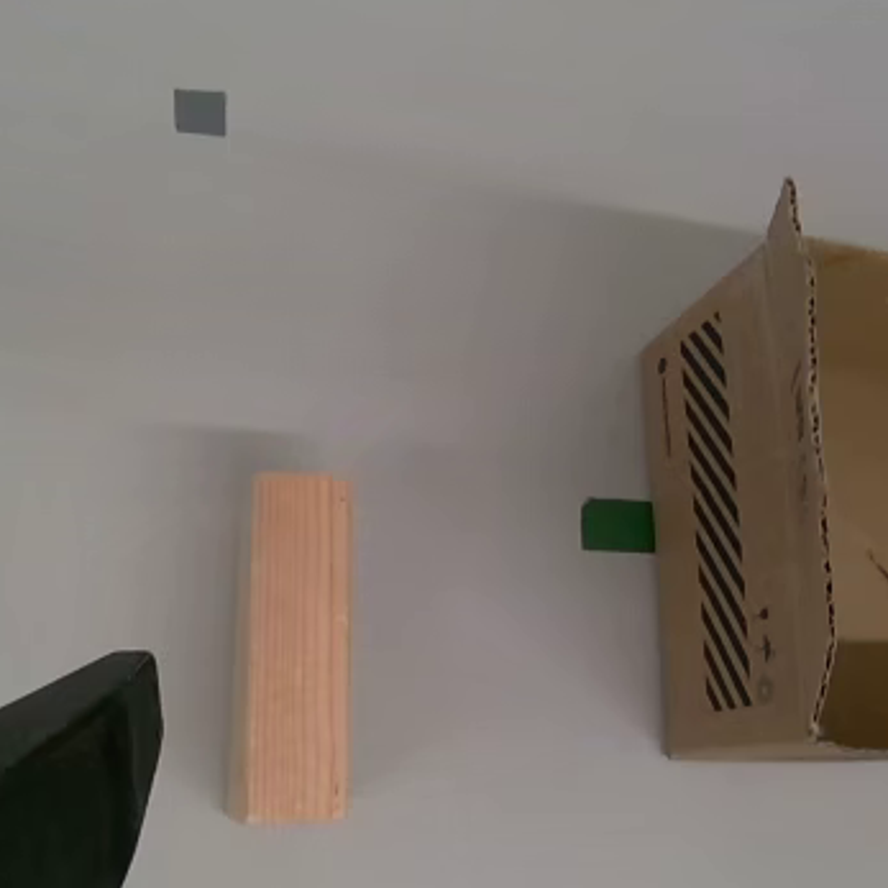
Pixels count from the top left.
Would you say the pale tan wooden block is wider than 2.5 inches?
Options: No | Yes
No
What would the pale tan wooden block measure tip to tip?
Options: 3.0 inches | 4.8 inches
4.8 inches
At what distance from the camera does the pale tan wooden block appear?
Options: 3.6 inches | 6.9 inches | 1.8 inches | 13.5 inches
13.5 inches
